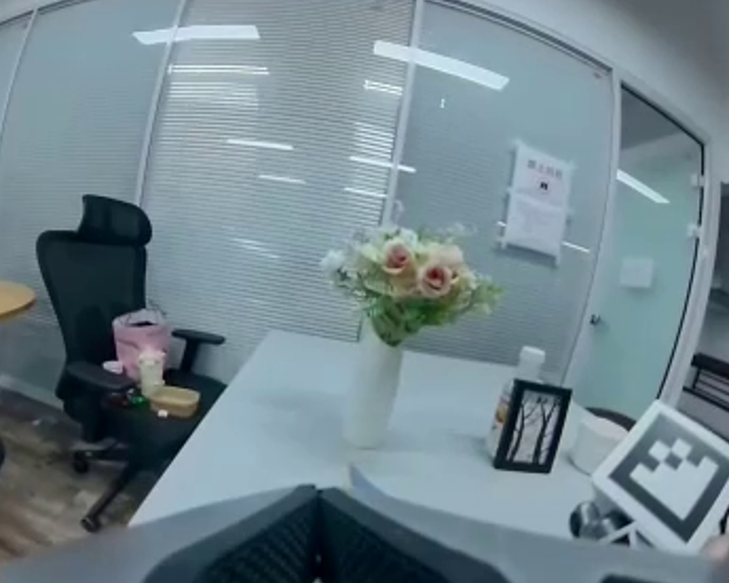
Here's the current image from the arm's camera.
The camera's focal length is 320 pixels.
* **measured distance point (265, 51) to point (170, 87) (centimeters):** 45
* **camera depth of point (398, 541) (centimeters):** 6
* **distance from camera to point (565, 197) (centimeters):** 144
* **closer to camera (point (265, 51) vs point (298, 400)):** point (298, 400)
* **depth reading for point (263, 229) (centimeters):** 128
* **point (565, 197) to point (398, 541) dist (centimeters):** 176
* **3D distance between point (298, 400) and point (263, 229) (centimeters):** 89
